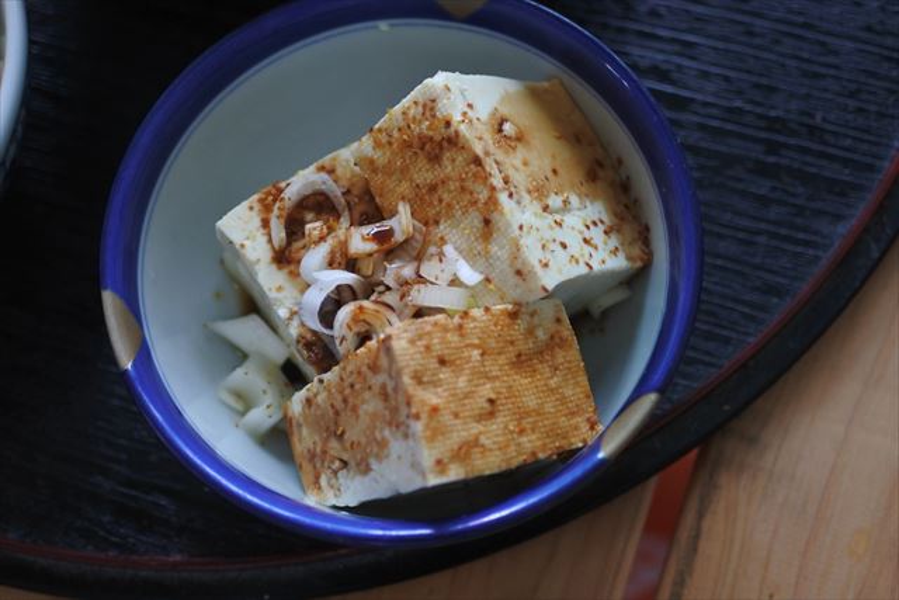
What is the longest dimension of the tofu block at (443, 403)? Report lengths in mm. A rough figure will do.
around 60 mm
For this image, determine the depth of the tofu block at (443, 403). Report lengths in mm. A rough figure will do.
Close to 305 mm.
